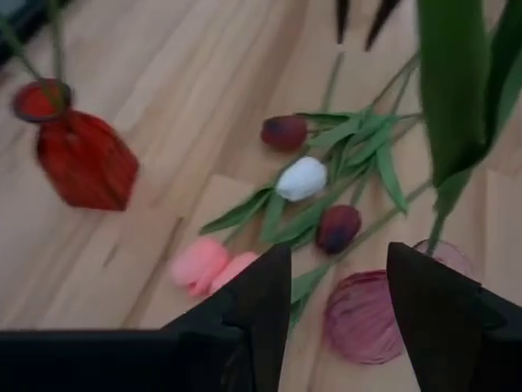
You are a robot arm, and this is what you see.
Does the vase seen at (x=88, y=162) fit in 0.11 meters of space side to side?
=> Yes.
Tell me the width of the white flower seen at (x=301, y=183) in the real world. Measure in metres. Digits only.
=> 0.032
Compare the white flower seen at (x=301, y=183) with the vase seen at (x=88, y=162) and say which is bigger.
=> vase
Please give distance of the vase seen at (x=88, y=162) from the pink tulip seen at (x=200, y=262). Measure in metres. Digits only.
=> 0.112
